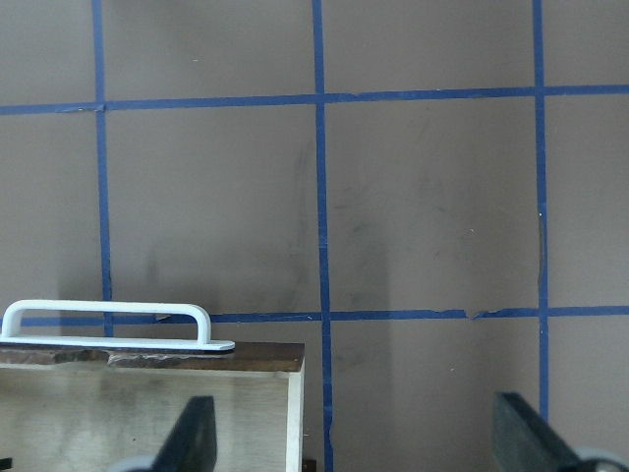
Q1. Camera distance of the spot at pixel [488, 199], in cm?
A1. 49.2

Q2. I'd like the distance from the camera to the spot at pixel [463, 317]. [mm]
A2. 497

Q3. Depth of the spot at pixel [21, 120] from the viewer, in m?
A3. 0.502

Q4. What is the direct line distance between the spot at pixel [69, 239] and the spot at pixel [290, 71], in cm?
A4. 30.8

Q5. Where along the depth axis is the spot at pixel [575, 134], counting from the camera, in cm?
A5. 48.7

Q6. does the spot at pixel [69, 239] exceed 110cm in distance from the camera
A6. Nope

